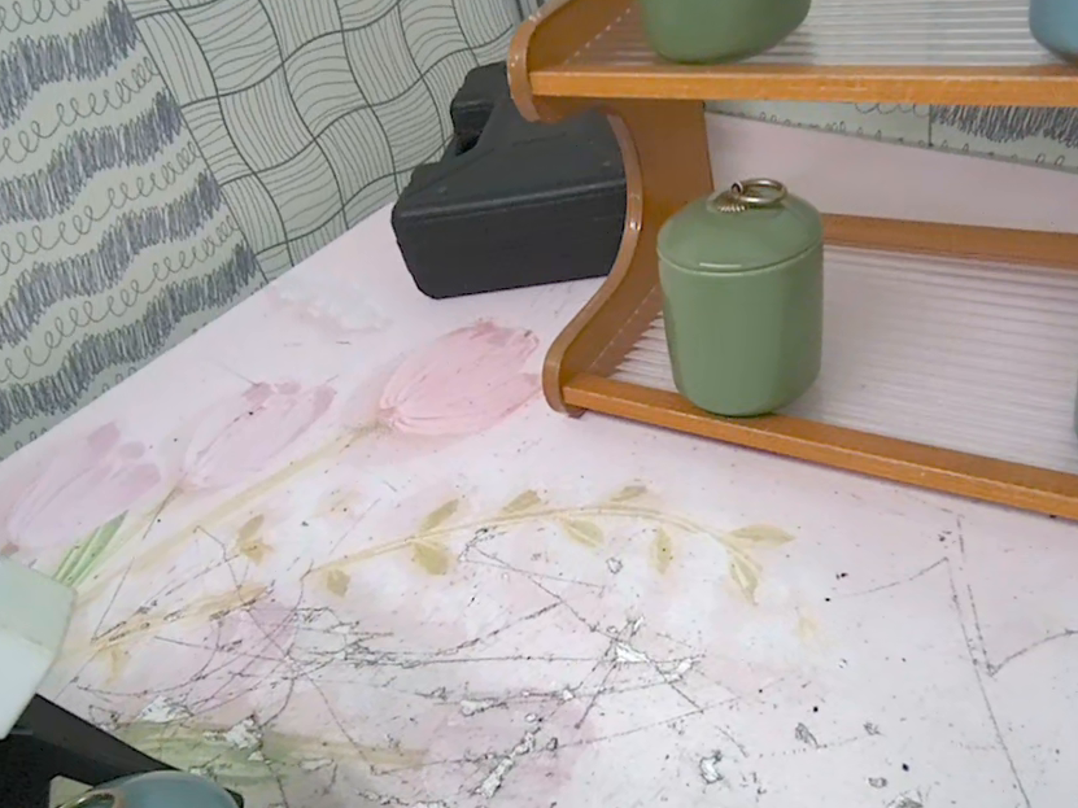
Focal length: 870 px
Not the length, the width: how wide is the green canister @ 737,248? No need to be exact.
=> 0.07m
